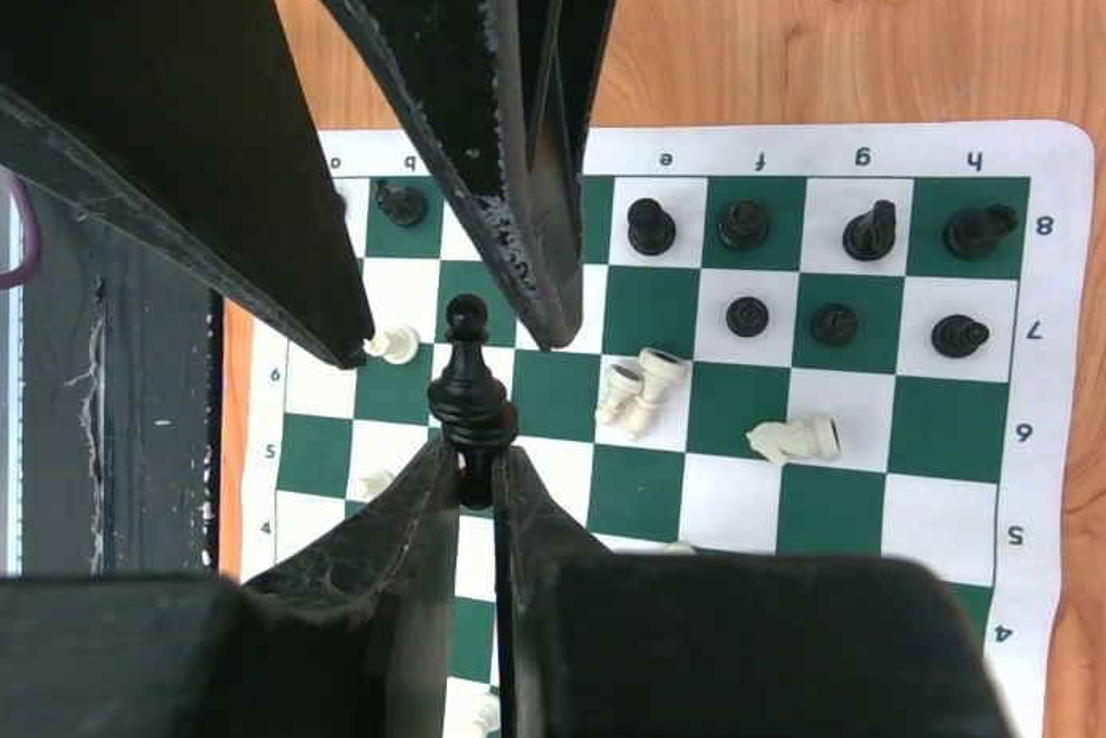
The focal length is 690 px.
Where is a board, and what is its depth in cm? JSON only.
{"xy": [936, 495], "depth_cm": 25.2}
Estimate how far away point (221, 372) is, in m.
0.341
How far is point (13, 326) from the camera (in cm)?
36.8
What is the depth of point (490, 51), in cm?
6.2
